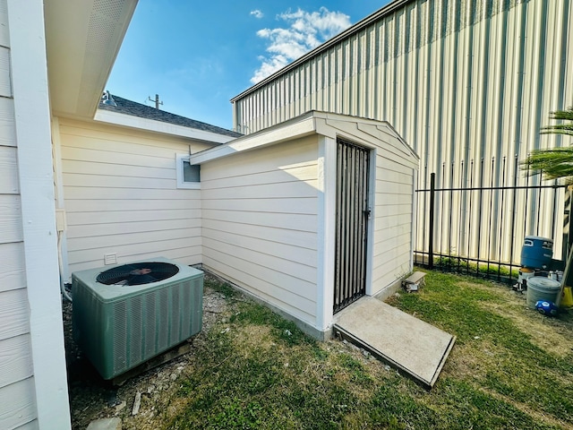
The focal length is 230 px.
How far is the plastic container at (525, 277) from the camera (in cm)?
367.6
